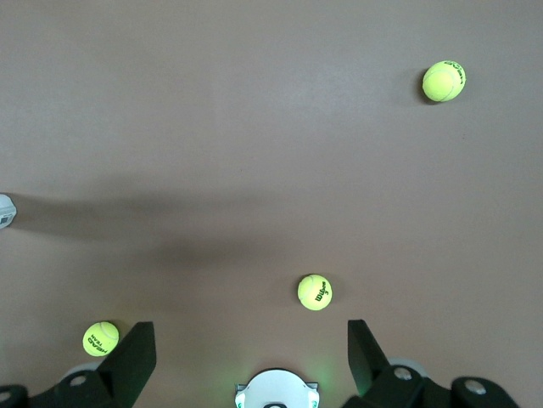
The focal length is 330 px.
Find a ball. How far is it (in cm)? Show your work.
Location: (444, 81)
Edges: (444, 61), (444, 101)
Span in pixels = 101 − 61 = 40 px
Actual span ≈ 6.5 cm
Depth = focal length × actual span / span in pixels = 330 × 6.5 / 40 = 53.6 cm
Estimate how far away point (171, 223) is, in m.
0.670
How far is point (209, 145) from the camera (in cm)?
63.5
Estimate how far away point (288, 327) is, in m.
0.712
